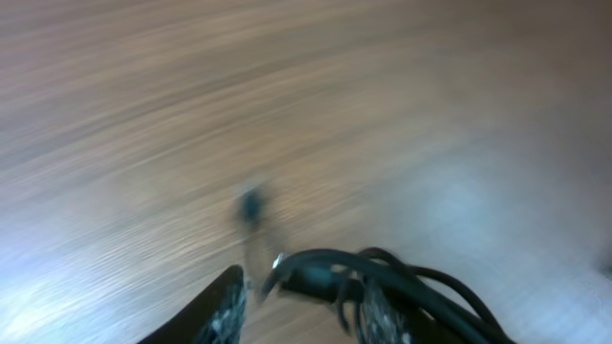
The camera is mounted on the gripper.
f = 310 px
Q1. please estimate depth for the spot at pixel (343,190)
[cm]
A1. Depth: 30.4cm.

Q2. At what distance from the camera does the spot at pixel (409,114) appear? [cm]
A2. 34.3cm.

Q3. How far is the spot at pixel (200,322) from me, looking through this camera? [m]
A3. Roughly 0.060m.

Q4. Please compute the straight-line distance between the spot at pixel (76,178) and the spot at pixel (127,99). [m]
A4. That's roughly 0.088m.

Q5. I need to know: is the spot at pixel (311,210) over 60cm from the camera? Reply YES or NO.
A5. NO.

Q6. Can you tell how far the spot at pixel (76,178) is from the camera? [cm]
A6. It's 27.5cm away.

